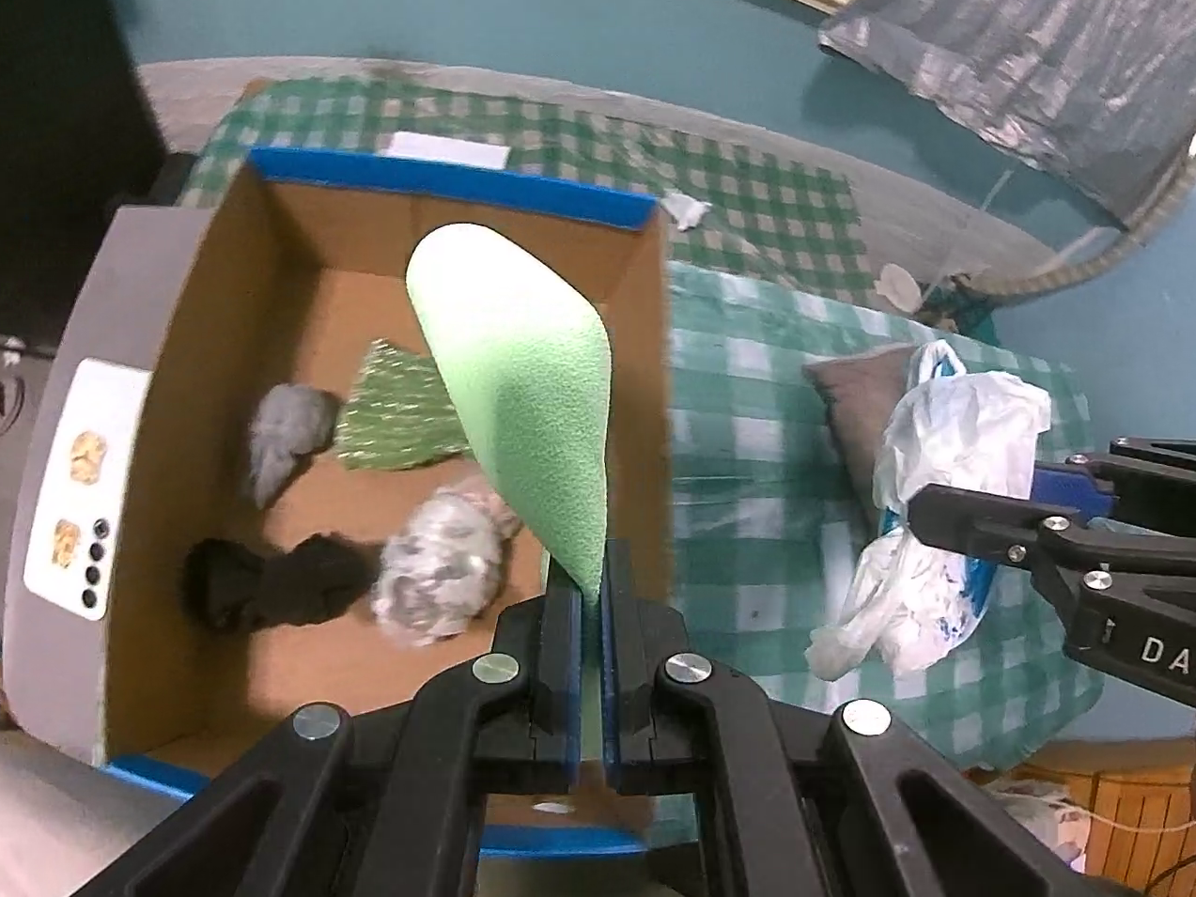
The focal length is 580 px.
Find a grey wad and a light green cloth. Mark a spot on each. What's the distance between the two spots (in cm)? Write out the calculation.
Grey wad: pixel (285, 429), depth ≈ 27.7 cm
Light green cloth: pixel (524, 383), depth ≈ 11.0 cm
Offset across the image ≈ 14.8 cm
Depth offset = 27.7 - 11.0 = 16.7 cm
Distance = √(offset across the image² + depth offset²) = √(14.8² + 16.7²) = 22.3 cm
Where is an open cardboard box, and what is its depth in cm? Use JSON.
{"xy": [209, 297], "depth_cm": 23.9}
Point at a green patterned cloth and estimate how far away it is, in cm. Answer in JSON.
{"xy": [396, 419], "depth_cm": 31.0}
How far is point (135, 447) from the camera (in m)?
0.185
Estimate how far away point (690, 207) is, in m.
0.874
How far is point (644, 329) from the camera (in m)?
0.287
